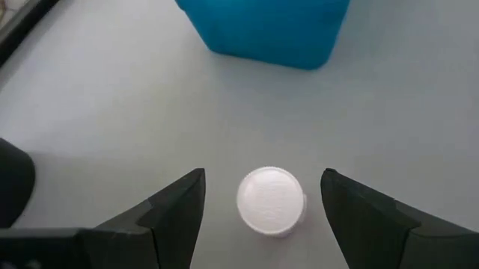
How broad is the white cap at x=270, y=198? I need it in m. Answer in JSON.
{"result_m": 0.025}

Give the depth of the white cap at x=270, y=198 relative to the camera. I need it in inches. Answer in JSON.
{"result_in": 3.5}

